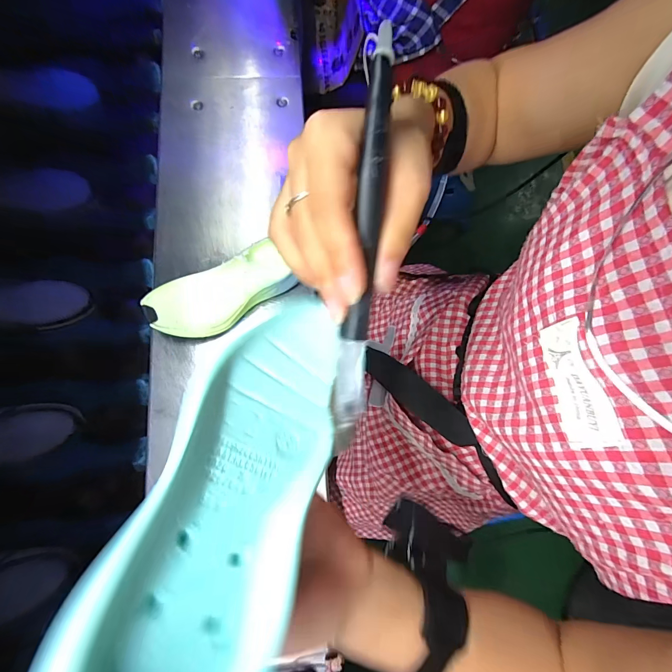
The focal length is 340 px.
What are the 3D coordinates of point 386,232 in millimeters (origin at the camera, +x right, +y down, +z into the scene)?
(23, -48, 156)

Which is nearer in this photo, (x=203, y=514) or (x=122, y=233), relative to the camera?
(x=203, y=514)

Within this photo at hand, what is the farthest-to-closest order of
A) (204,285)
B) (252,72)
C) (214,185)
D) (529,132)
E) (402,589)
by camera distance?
(252,72) → (214,185) → (204,285) → (529,132) → (402,589)

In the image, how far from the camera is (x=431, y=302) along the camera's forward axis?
0.392 meters

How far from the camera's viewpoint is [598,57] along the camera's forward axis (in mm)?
196

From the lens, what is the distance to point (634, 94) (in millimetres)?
174

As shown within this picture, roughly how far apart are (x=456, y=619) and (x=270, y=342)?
220 millimetres

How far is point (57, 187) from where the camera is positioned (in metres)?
0.552

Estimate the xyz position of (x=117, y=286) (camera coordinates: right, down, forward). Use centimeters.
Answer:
(-35.9, -8.1, 55.8)

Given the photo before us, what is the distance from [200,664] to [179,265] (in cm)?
48.4

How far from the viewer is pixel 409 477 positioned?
388mm

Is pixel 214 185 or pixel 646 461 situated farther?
pixel 214 185

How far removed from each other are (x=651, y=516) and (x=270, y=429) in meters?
0.187

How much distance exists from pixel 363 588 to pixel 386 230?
21.0 centimetres

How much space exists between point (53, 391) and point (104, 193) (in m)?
0.369

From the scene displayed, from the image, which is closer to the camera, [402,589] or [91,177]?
[402,589]

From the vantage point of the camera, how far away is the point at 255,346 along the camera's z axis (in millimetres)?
201

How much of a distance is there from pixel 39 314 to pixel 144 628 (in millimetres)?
560

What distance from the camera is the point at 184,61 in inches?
23.16

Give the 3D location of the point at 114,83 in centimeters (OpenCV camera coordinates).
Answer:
(-41.0, -46.7, 62.8)

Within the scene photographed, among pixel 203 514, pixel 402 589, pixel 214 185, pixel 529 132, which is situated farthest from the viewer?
pixel 214 185

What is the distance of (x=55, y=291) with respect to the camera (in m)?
0.521

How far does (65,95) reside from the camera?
1.994ft
